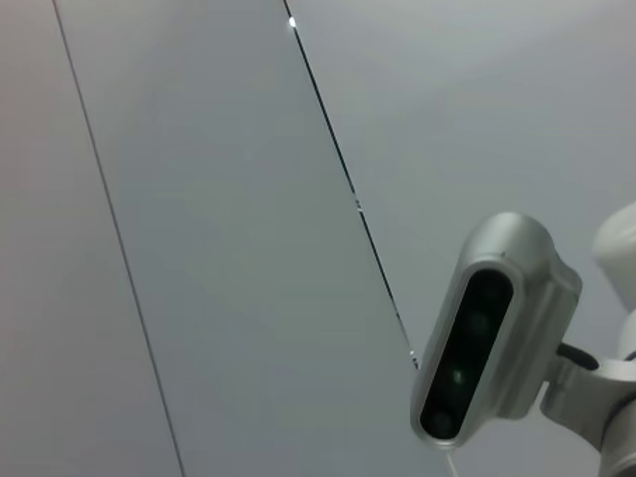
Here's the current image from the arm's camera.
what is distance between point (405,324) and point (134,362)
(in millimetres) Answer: 329 mm
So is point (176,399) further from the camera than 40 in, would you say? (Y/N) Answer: N
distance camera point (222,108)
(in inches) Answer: 30.1 in
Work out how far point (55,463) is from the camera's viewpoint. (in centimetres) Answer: 49.6 cm
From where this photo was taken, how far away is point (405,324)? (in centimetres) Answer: 83.2 cm
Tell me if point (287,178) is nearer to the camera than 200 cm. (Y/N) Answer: Y
